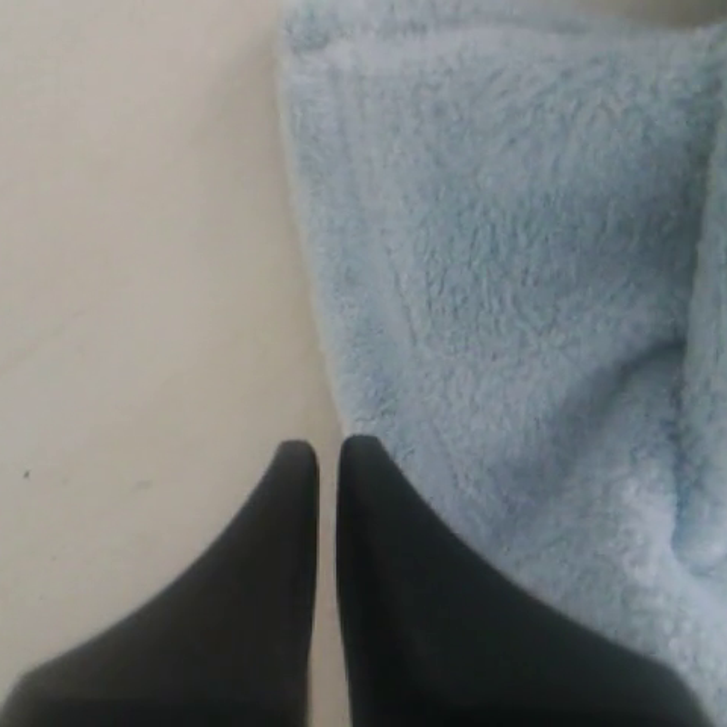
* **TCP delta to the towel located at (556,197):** Right by 0.046 m, up by 0.043 m and forward by 0.053 m.
